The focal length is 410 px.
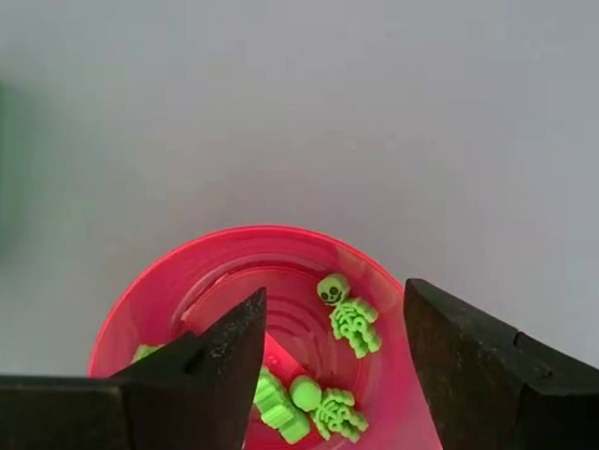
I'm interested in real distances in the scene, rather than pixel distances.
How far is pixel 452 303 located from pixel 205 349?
53mm

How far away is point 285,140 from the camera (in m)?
0.176

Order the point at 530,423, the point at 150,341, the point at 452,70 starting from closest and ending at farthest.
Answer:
the point at 530,423 → the point at 150,341 → the point at 452,70

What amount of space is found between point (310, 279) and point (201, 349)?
0.104 meters

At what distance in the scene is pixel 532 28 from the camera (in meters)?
0.181

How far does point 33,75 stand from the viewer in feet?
0.555

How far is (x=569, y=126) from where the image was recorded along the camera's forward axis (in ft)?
0.598

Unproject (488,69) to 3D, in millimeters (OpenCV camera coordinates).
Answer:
(83, -69, 180)

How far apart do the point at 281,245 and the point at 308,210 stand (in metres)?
0.027

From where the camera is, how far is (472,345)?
7.1 cm

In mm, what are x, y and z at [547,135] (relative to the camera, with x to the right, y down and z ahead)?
(110, -40, 182)

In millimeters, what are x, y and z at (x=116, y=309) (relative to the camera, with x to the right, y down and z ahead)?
(-58, 26, 125)

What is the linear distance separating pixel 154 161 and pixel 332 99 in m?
0.082

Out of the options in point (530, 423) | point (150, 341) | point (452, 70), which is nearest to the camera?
point (530, 423)

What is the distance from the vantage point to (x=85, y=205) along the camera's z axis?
171 mm

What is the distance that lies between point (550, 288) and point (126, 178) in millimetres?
194

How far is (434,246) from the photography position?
0.180 m

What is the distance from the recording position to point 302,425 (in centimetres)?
16.1

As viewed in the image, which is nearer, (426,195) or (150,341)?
(150,341)

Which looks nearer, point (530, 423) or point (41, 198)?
point (530, 423)

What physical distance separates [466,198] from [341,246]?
0.081m

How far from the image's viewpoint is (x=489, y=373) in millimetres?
66

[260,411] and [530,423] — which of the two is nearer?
[530,423]
